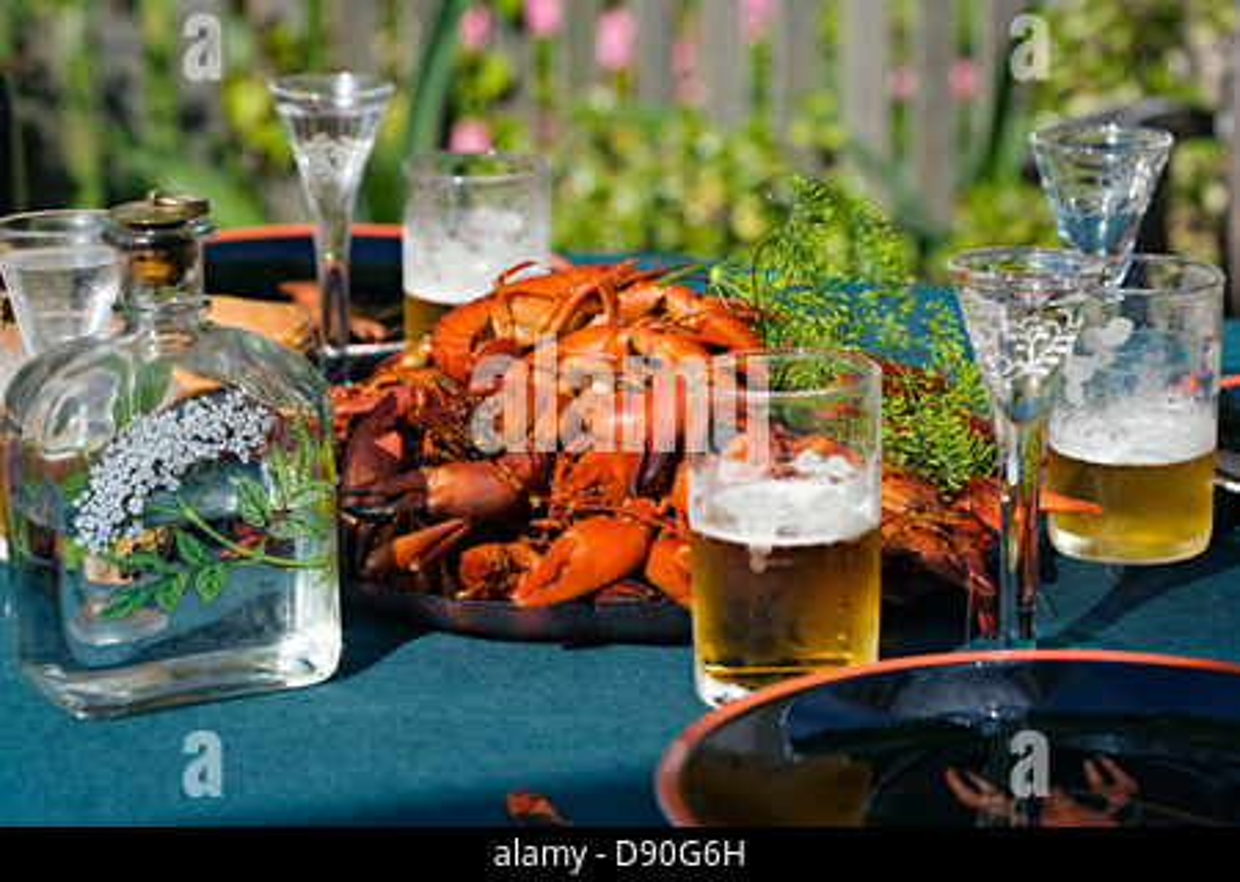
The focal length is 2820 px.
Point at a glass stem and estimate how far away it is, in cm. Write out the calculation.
Position in the image: (1020, 525)
Edge pixels: (1015, 646), (1023, 423)
Span in pixels = sqrt((1023 - 1015)**2 + (646 - 423)**2) = 223 px
Actual span ~ 9.5 cm
Depth = focal length * actual span / span in pixels = 2820 * 9.5 / 223 = 120.1 cm
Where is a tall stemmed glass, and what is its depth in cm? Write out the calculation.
Position in the image: (1020, 390)
Edge pixels: (1015, 646), (1023, 249)
Span in pixels = sqrt((1023 - 1015)**2 + (646 - 249)**2) = 397 px
Actual span ~ 16.5 cm
Depth = focal length * actual span / span in pixels = 2820 * 16.5 / 397 = 117.2 cm
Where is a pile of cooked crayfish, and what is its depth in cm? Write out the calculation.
Position in the image: (577, 489)
Edge pixels: (340, 428), (996, 500)
Span in pixels = sqrt((996 - 340)**2 + (500 - 428)**2) = 660 px
Actual span ~ 30.2 cm
Depth = focal length * actual span / span in pixels = 2820 * 30.2 / 660 = 129.0 cm
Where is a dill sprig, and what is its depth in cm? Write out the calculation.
Position in the image: (869, 321)
Edge pixels: (772, 197), (990, 472)
Span in pixels = sqrt((990 - 772)**2 + (472 - 197)**2) = 351 px
Actual span ~ 16.5 cm
Depth = focal length * actual span / span in pixels = 2820 * 16.5 / 351 = 132.6 cm
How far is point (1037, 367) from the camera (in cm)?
117.1
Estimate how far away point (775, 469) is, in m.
1.177
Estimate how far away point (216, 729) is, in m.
1.172
